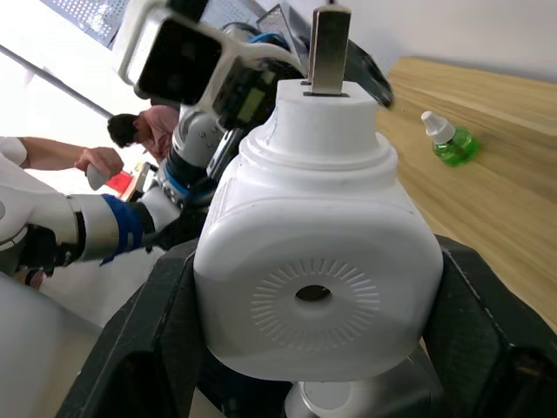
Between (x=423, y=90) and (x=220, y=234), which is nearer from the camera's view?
(x=220, y=234)

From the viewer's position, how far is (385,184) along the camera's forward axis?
2.93 inches

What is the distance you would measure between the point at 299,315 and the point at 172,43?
0.152 m

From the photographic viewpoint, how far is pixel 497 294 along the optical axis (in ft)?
0.213

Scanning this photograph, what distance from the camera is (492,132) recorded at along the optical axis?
1.314 ft

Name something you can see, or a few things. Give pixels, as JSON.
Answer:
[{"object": "person", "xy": [148, 131]}]

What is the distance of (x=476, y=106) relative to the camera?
44.4cm

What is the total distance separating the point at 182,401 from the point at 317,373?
39 mm

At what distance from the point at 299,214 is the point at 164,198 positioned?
12.68 inches

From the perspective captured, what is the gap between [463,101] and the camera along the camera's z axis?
46.8 centimetres

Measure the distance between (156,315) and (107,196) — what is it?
0.323 m

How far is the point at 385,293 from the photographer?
76mm

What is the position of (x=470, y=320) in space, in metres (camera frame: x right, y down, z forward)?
(0.037, 0.022, 0.066)

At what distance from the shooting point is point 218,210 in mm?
76

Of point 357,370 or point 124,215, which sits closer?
point 357,370

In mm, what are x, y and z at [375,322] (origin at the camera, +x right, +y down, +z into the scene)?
(23, 28, 81)

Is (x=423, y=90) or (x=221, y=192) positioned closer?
(x=221, y=192)

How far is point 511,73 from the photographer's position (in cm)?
45.5
